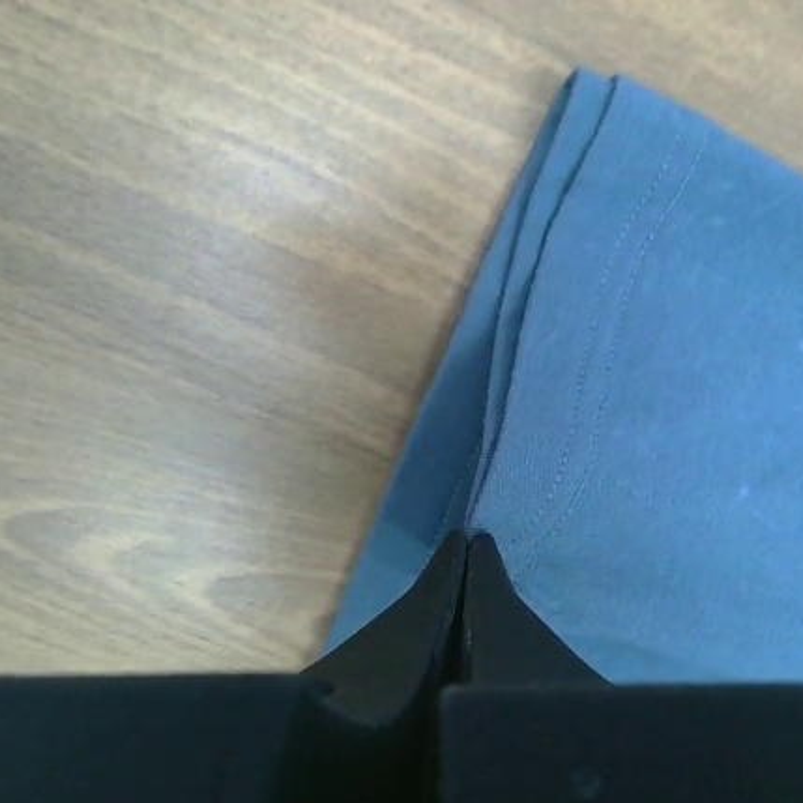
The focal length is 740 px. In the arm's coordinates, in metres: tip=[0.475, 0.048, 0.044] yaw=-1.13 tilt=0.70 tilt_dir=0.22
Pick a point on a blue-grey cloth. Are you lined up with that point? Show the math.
Blue-grey cloth: at (762, 440)
Going straight down, the gripper lands at: (455, 506)
Gap right in the image ≈ 0.078 m
Gap up in the image ≈ 0.013 m
Image right, in the arm's axes = (cos(yaw), sin(yaw)) = (cos(-1.13), sin(-1.13)) = (0.427, -0.904)
Image up, in the arm's axes = (-sin(yaw), cos(yaw)) = (0.904, 0.427)
Move = gap right · image right + gap up · image up = 0.078 · (0.427, -0.904) + 0.013 · (0.904, 0.427) = (0.045, -0.065) m
New position = tip + move = (0.475, 0.048) + (0.045, -0.065) = (0.520, -0.017) m
Distance to move = √(0.045² + (-0.065)²) = 0.079 m
Lined up (within 0.02 m)? 0.079 ≥ 0.02, so no
